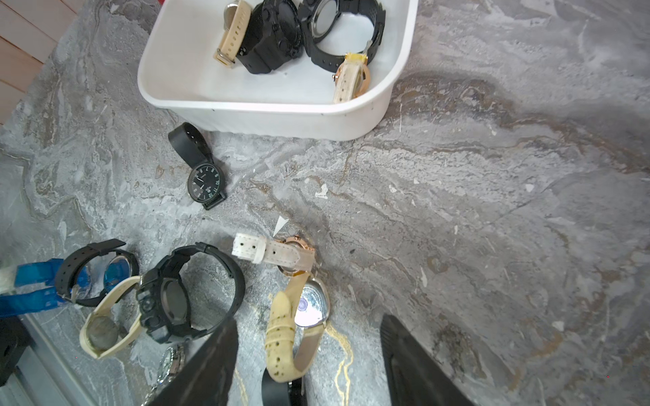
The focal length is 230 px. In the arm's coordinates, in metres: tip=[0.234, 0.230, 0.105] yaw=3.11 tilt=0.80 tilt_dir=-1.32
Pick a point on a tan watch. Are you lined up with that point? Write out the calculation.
Tan watch: at (102, 310)
Going straight down, the gripper lands at: (345, 303)
Error right in the picture ≈ -0.241 m
Error up in the picture ≈ -0.014 m
Picture right, in the arm's axes = (cos(yaw), sin(yaw)) = (cos(3.11), sin(3.11)) = (-1.000, 0.032)
Picture up, in the arm's axes = (-sin(yaw), cos(yaw)) = (-0.032, -1.000)
Move = error right × picture right + error up × picture up = -0.241 × (-1.000, 0.032) + (-0.014) × (-0.032, -1.000) = (0.241, 0.006) m
Goal = tip + move = (0.234, 0.230) + (0.241, 0.006) = (0.475, 0.236) m
Distance to move = √(0.241² + 0.006²) = 0.241 m
Lined up (within 0.02 m)? 0.241 ≥ 0.02, so no
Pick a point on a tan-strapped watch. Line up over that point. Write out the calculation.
Tan-strapped watch: at (235, 27)
Going straight down, the gripper lands at: (345, 303)
Error right in the picture ≈ -0.098 m
Error up in the picture ≈ 0.250 m
Picture right, in the arm's axes = (cos(yaw), sin(yaw)) = (cos(3.11), sin(3.11)) = (-1.000, 0.032)
Picture up, in the arm's axes = (-sin(yaw), cos(yaw)) = (-0.032, -1.000)
Move = error right × picture right + error up × picture up = -0.098 × (-1.000, 0.032) + 0.250 × (-0.032, -1.000) = (0.090, -0.253) m
Goal = tip + move = (0.234, 0.230) + (0.090, -0.253) = (0.324, -0.023) m
Distance to move = √(0.090² + (-0.253)²) = 0.269 m
Lined up before the move (within 0.02 m)? 0.269 ≥ 0.02, so no
